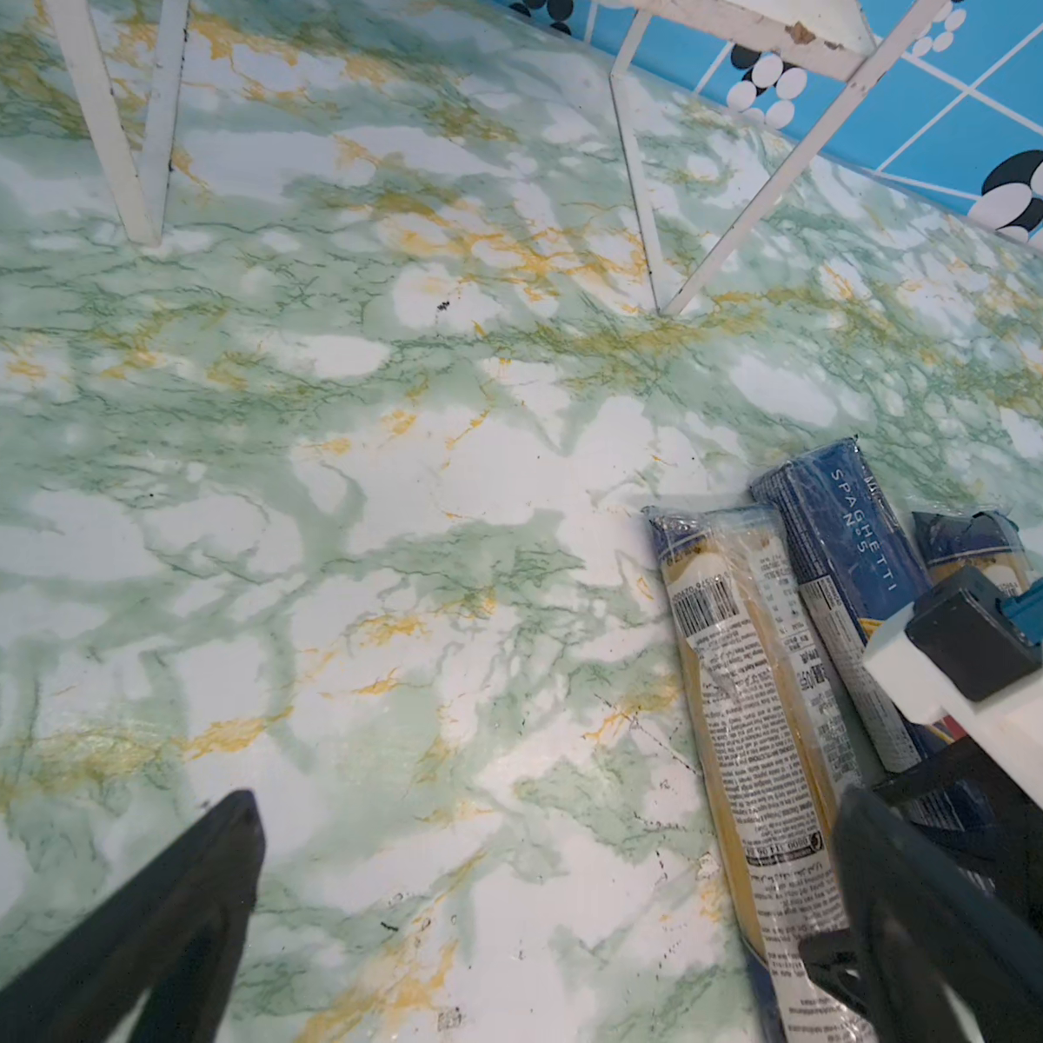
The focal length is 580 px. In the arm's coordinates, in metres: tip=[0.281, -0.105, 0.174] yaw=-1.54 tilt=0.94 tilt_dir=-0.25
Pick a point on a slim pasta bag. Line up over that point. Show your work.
Slim pasta bag: at (778, 762)
Where the gripper would land: (392, 790)
Gap right in the picture: about 0.161 m
Gap up in the picture: about 0.008 m
Picture right, in the arm's axes = (cos(yaw), sin(yaw)) = (cos(-1.54), sin(-1.54)) = (0.031, -1.000)
Picture up, in the arm's axes = (-sin(yaw), cos(yaw)) = (1.000, 0.031)
Move = gap right * picture right + gap up * picture up = 0.161 * (0.031, -1.000) + 0.008 * (1.000, 0.031) = (0.013, -0.161) m
New position = tip + move = (0.281, -0.105) + (0.013, -0.161) = (0.294, -0.266) m
Distance to move = sqrt(0.013^2 + (-0.161)^2) = 0.162 m
Lined up before moving (within 0.02 m)? 0.162 >= 0.02, so no
